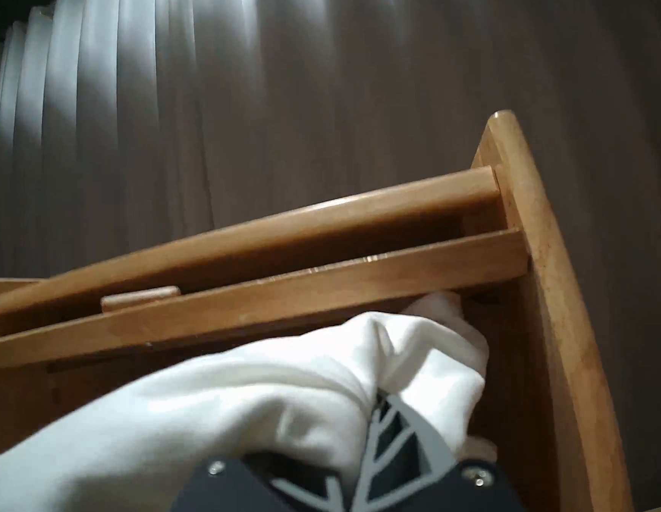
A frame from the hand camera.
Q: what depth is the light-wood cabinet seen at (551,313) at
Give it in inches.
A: 5.4 inches
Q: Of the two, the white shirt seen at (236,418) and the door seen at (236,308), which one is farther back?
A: the door
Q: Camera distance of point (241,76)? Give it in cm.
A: 121.8 centimeters
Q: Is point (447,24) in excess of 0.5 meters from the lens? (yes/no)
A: yes
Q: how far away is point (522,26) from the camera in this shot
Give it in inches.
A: 37.3 inches
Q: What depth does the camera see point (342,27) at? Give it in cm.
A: 114.4 centimeters
